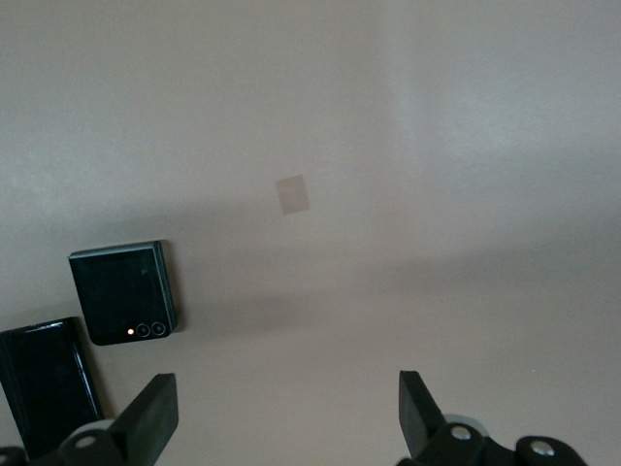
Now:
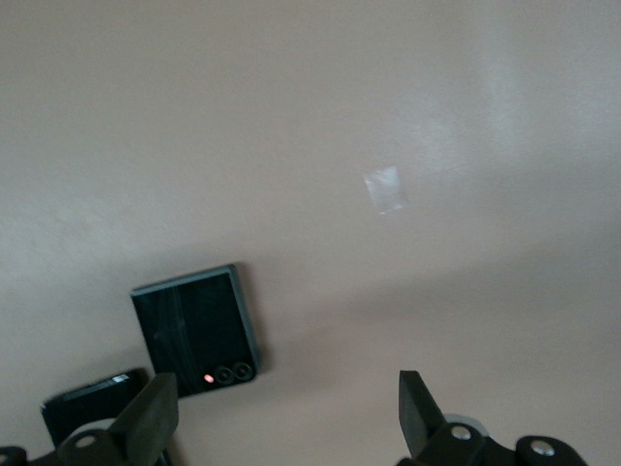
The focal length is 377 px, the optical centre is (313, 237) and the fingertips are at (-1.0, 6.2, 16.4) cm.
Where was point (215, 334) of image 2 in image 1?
[138, 297]
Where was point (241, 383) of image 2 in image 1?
[157, 338]
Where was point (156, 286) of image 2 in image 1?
[90, 253]
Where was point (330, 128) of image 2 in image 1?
[250, 137]
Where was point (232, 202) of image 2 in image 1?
[161, 189]
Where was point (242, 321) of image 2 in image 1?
[161, 290]
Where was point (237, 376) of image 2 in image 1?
[154, 332]
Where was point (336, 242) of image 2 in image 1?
[247, 232]
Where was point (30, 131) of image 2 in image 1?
out of view
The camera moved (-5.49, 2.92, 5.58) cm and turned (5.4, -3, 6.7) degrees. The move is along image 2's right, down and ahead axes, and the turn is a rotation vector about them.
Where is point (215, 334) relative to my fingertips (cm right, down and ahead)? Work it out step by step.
Same point in image 1: (138, 297)
Lens distortion: small
Without the rotation = (138, 297) rotated by (-5.4, 3, -6.7) degrees = (168, 351)
Disparity in x = 168 − 215 = -47 px
Pixels from centre = 168 − 313 = -145 px
Depth = (focal length × move right − pixels from centre × move ahead) ÷ disparity = (377 × (-5.49) − (-145) × 5.58) ÷ (-47) = (-2069.73 − (-809.1)) ÷ (-47) = -1260.63 ÷ (-47) = 26.8 cm
Right of the camera = (x − centre x) × depth ÷ focal length = (215 − 313) × 26.8 ÷ 377 = -7.0 cm
Down from the camera = (y − centre y) × depth ÷ focal length = (334 − 237) × 26.8 ÷ 377 = 6.9 cm
Offset = (right, down, depth) − fingertips = (-7.0, 6.9, 26.8) − (-1.0, 6.2, 16.4) = (-6.0, 0.7, 10.4) cm
Would the fingertips close on that exact spot? no
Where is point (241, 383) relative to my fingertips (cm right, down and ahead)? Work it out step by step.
Same point in image 1: (157, 338)
Lens distortion: small
Without the rotation = (157, 338) rotated by (-5.4, 3, -6.7) degrees = (190, 392)
Disparity in x = 190 − 241 = -51 px
Pixels from centre = 190 − 313 = -123 px
Depth = (focal length × move right − pixels from centre × move ahead) ÷ disparity = (377 × (-5.49) − (-123) × 5.58) ÷ (-51) = (-2069.73 − (-686.34)) ÷ (-51) = -1383.39 ÷ (-51) = 27.1 cm
Right of the camera = (x − centre x) × depth ÷ focal length = (241 − 313) × 27.1 ÷ 377 = -5.2 cm
Down from the camera = (y − centre y) × depth ÷ focal length = (383 − 237) × 27.1 ÷ 377 = 10.5 cm
Offset = (right, down, depth) − fingertips = (-5.2, 10.5, 27.1) − (-1.0, 6.2, 16.4) = (-4.2, 4.3, 10.7) cm
Would the fingertips close on that exact spot? no
